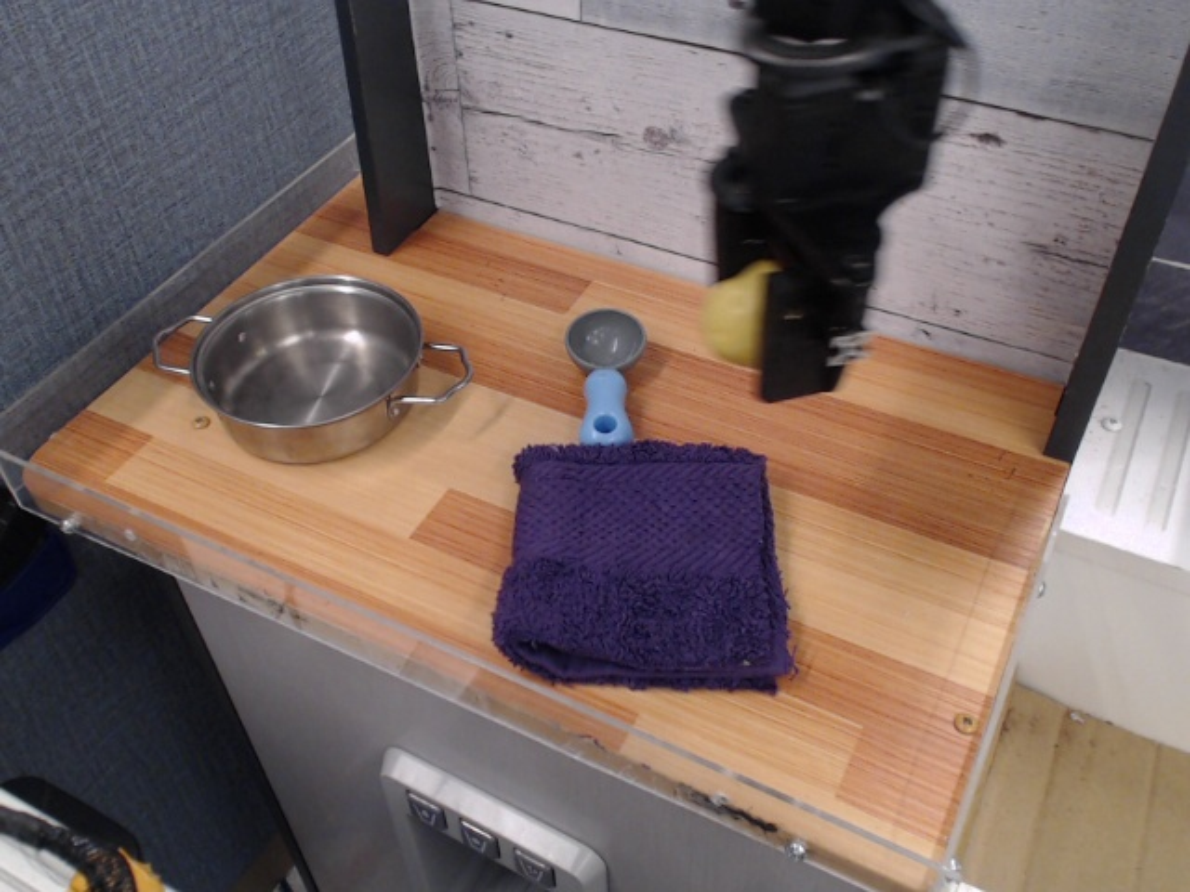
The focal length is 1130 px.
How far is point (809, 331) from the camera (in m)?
0.330
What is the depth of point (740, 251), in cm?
37.5
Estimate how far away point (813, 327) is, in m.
0.329
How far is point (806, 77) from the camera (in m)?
0.290
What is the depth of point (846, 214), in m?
0.316
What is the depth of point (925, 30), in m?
0.299
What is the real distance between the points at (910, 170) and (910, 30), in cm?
4.0
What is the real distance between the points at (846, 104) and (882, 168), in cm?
2.6
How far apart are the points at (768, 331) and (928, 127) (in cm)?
7.3
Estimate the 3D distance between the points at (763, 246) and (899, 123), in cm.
7.4
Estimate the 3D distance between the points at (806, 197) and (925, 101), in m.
0.040
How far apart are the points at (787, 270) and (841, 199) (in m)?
0.025
